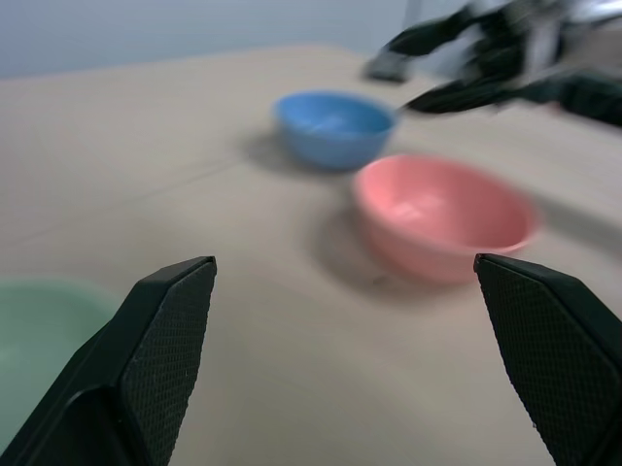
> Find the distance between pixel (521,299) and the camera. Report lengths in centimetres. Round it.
I'd say 8 centimetres.
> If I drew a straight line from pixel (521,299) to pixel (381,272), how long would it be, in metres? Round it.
Somewhere around 0.22 metres.
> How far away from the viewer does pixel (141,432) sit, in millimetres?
I'd say 60 millimetres.
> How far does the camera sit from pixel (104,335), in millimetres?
63 millimetres or so.
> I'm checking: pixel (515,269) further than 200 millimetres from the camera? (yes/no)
no
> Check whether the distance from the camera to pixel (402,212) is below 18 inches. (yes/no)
yes
